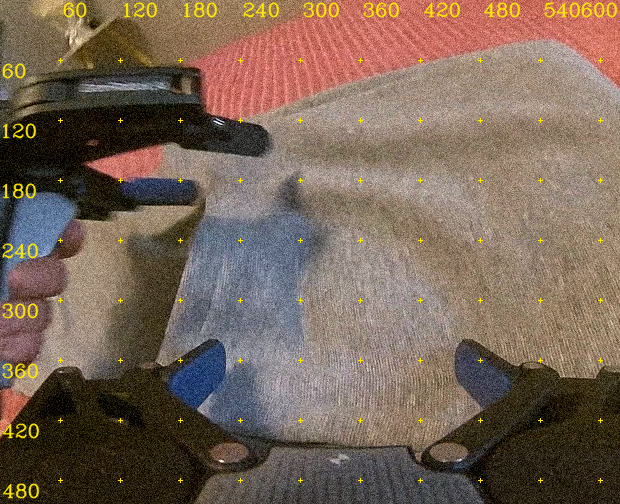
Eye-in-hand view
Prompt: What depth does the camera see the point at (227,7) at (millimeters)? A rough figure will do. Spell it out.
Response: one thousand six hundred sixty-four millimetres

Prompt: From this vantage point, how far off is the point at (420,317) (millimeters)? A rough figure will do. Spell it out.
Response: one hundred forty-nine millimetres

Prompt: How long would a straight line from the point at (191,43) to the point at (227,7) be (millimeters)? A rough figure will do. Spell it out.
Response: three hundred twenty-one millimetres

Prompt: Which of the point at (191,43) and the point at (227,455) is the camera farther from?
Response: the point at (191,43)

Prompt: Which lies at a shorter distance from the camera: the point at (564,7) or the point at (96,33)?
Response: the point at (564,7)

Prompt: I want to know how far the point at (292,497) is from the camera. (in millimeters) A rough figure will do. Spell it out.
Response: forty-seven millimetres

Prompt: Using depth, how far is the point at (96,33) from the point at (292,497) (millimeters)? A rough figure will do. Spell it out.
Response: two thousand four hundred ninety-four millimetres

